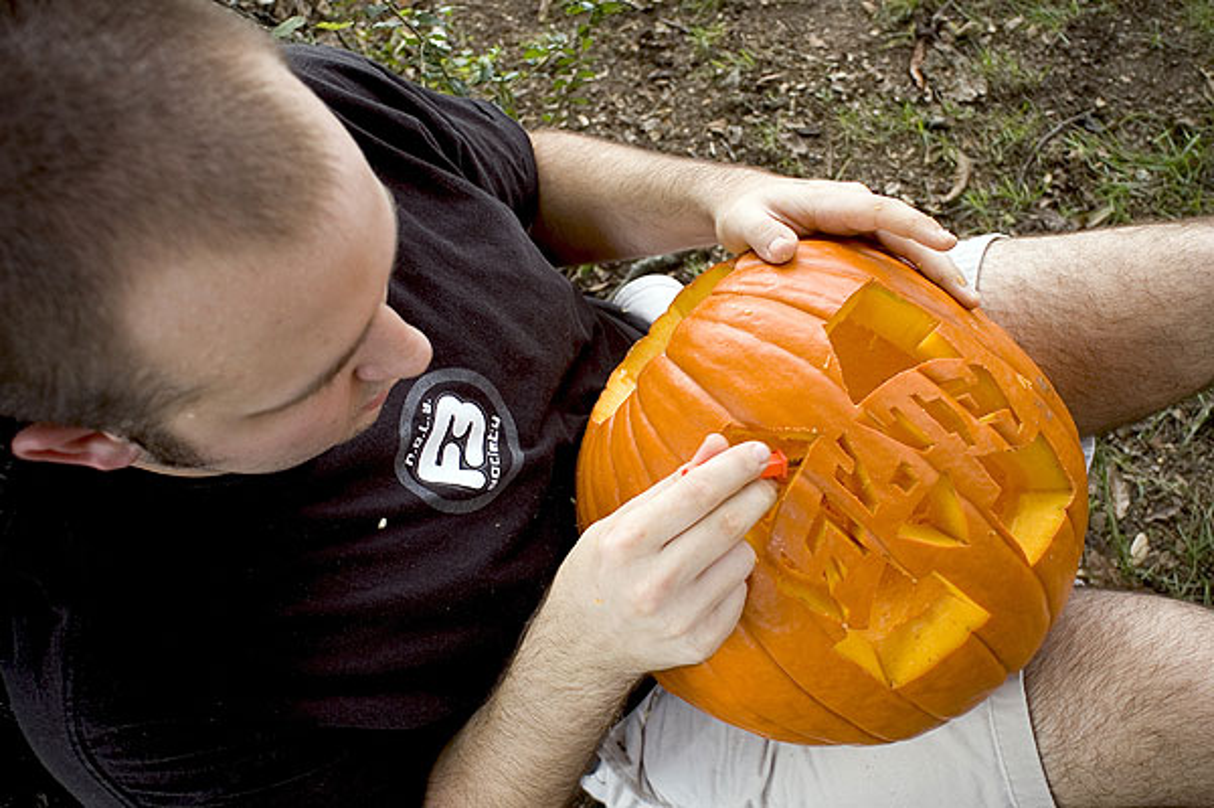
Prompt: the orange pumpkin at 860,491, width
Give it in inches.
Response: 11.0 in

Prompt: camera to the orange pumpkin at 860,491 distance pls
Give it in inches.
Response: 31.9 in

